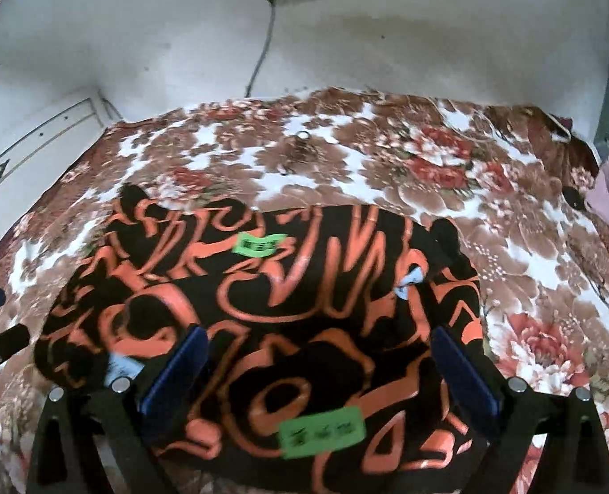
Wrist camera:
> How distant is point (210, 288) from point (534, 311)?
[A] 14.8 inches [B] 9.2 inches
A
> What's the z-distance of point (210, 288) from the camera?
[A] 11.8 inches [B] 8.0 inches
B
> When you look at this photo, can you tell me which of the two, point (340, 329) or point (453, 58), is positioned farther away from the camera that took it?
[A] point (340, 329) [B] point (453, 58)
B
